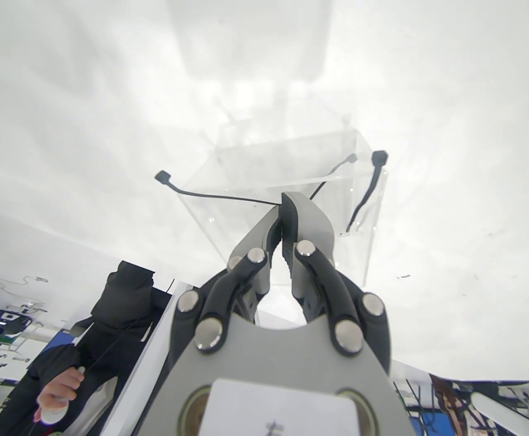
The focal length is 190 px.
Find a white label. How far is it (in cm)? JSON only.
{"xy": [281, 417], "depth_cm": 4.3}
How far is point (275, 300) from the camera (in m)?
0.255
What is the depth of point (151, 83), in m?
0.097
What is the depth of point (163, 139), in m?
0.116
